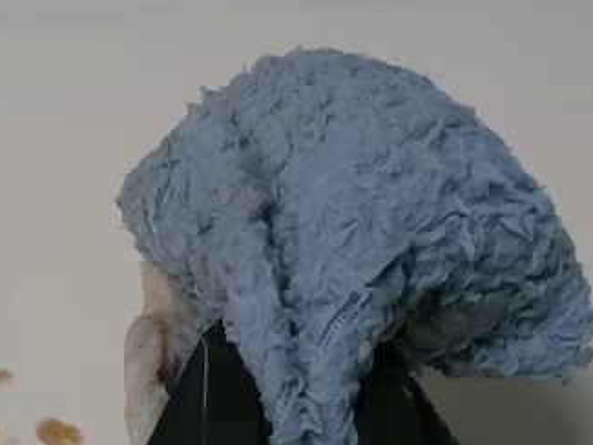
Along the viewing direction, how far away is the spot at 345,309 (mm)? No need to be exact. Format: JSON
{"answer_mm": 93}
Now determine: the spot at 466,245 or the spot at 110,425, which is farther from the camera? Format: JSON
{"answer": "spot at 110,425"}
How far is the spot at 110,425 located from the spot at 345,309 (mm)? No need to be exact. Format: JSON
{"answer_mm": 136}
what depth is the spot at 296,391 at
Give it in mm. No need to be exact. Format: JSON
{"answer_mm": 89}
The spot at 491,274 is how far from the camera (mm)? No need to be exact. Format: JSON
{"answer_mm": 102}
closest to cam between the spot at 453,414 and the spot at 542,356? Format: JSON
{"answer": "spot at 542,356"}
Find the real distance, not the image one, between the spot at 453,414 and the spot at 466,245. Give it in mm. No need to be exact. Format: JSON
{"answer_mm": 99}
